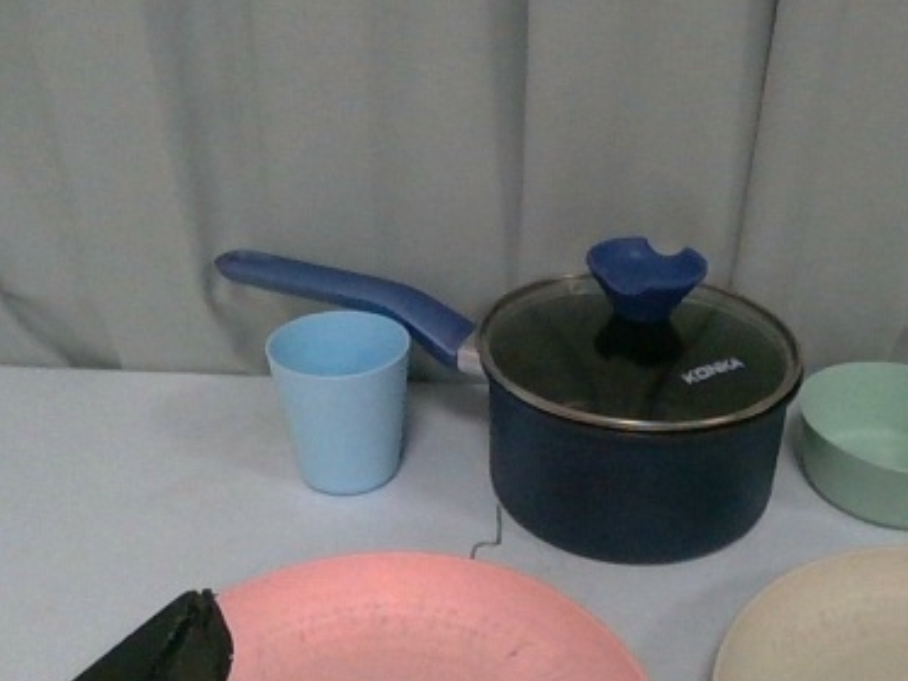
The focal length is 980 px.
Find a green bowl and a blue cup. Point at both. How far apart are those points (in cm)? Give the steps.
Green bowl: at (906, 443), depth ~ 59.1 cm
Blue cup: at (359, 344), depth ~ 55.5 cm
Difference across the image ~ 33.3 cm
Depth difference = 59.1 - 55.5 = 3.6 cm
Distance = sqrt(difference across the image**2 + depth difference**2) = sqrt(33.3**2 + 3.6**2) = 33.5 cm
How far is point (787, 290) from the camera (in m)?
0.587
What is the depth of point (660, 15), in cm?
49.6
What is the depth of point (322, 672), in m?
0.430
